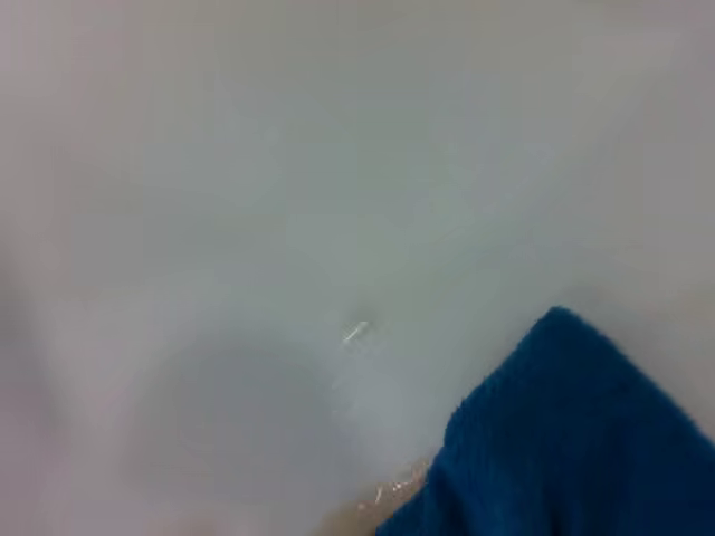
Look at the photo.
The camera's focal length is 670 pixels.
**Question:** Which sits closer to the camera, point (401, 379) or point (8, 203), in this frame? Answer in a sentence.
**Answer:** Point (401, 379) is nearer the lens.

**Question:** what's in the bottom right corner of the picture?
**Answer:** it's a fuzzy piece of fabric, probably a towel or cleaning cloth.

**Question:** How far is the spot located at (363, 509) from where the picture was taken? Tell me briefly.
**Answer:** Approximately 22.2 cm.

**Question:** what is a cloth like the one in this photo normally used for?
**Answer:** wiping or drying things

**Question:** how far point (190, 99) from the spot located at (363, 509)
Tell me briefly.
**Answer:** About 15.8 cm, straight-line.

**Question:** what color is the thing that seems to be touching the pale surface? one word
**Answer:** blue

